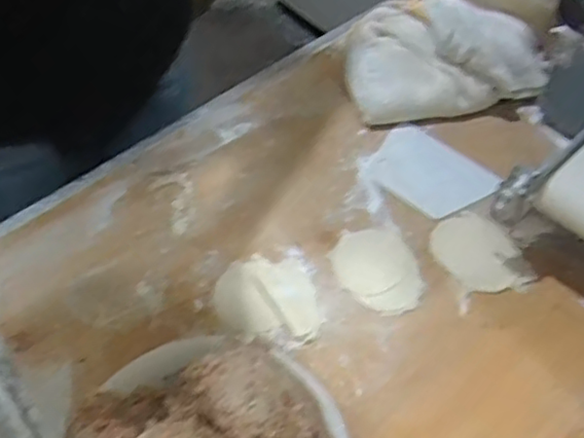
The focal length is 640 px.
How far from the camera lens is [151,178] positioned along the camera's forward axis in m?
0.668

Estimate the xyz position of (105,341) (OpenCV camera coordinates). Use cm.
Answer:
(-16.3, 10.7, 55.5)

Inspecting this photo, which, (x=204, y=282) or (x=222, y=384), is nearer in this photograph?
(x=222, y=384)

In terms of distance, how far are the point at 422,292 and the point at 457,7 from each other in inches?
11.87

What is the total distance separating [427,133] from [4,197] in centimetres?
48.0

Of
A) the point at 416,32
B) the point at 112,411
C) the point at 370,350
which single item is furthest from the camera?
the point at 416,32

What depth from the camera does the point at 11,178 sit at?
0.693 meters

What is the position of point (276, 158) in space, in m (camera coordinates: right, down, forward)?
(-0.017, -0.063, 0.674)

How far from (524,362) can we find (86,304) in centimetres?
38.3

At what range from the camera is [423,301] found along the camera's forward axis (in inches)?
22.55

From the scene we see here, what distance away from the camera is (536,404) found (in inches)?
20.45

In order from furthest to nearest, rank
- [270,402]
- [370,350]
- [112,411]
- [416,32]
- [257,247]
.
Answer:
[416,32], [257,247], [370,350], [112,411], [270,402]

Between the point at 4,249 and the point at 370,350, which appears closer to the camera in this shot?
the point at 370,350

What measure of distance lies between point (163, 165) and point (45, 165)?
5.19 inches

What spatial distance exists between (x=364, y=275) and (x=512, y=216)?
5.41 inches

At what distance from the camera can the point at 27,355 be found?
55.7 cm

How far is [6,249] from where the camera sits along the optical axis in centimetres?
61.7

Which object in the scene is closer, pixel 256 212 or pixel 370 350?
pixel 370 350

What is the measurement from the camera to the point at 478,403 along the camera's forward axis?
523mm

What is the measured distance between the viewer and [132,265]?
0.608 m

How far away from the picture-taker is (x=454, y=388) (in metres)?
0.531

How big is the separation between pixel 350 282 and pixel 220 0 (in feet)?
5.762

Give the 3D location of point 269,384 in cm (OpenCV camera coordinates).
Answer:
(-1.4, 10.5, 40.6)
